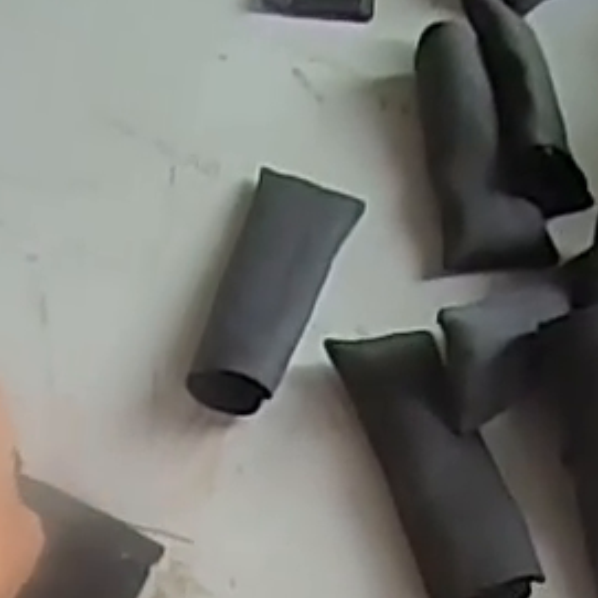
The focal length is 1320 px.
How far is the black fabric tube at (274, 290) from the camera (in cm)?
48.3
